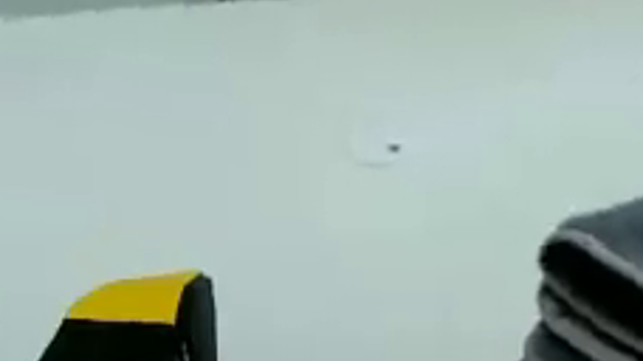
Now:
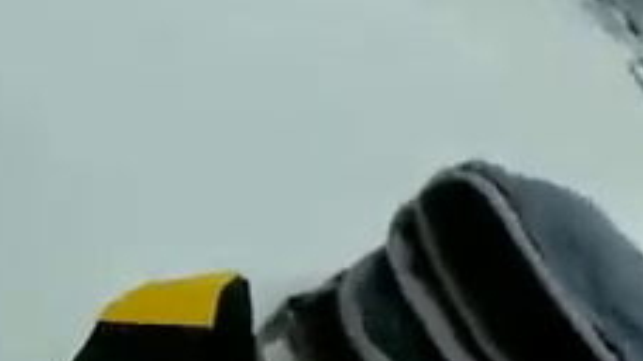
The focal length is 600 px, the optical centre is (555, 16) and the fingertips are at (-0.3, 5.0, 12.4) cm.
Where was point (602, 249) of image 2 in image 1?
out of view
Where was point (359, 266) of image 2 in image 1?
[534, 332]
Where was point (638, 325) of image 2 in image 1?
out of view
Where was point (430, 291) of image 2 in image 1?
[575, 323]
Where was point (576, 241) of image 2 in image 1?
out of view
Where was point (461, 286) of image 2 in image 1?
[596, 308]
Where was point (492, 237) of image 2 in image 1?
[591, 266]
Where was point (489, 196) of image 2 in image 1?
[574, 240]
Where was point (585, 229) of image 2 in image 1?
out of view
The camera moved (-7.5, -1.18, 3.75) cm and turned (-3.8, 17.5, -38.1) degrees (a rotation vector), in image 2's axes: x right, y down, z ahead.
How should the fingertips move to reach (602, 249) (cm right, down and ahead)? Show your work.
Match in image 1: out of view, so can't triangulate
Estimated depth ≈ 20.7 cm
Right of the camera ≈ 1.7 cm
Down from the camera ≈ 8.5 cm
Offset = (right, down, depth) − fingertips = (1.7, 8.5, 20.7) − (-0.3, 5.0, 12.4) = (2.0, 3.5, 8.3) cm
Between the fingers? no
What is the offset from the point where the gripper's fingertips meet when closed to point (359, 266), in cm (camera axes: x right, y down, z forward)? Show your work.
Match in image 1: (534, 332)
Lens distortion: significant, but it mostly cancels in the depth
With the camera's turn undone = (534, 332) rotated by (3.8, -17.5, 38.1) degrees = (160, 169)
Disparity in x = 160 − 359 = -199 px
Pixels from centre = 160 − 555 = -395 px
Depth = (focal length × move right − pixels from centre × move ahead) / disparity = (600 × (-7.5) − (-395) × 3.75) / (-199) = (-4500 − (-1481.25)) / (-199) = -3018.75 / (-199) = 15.2 cm
Right of the camera ≈ -5.5 cm
Down from the camera ≈ 7.0 cm
Offset = (right, down, depth) − fingertips = (-5.5, 7.0, 15.2) − (-0.3, 5.0, 12.4) = (-5.2, 2.0, 2.8) cm
Between the fingers? no
